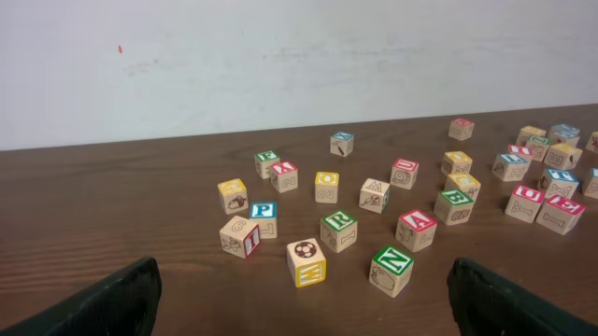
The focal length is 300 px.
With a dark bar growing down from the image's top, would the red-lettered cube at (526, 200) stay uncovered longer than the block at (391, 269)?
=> no
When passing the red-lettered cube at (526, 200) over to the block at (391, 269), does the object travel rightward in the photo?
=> no
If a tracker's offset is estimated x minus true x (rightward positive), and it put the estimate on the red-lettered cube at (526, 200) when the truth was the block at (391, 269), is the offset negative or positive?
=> positive
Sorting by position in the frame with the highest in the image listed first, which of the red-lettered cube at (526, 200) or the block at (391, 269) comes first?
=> the red-lettered cube
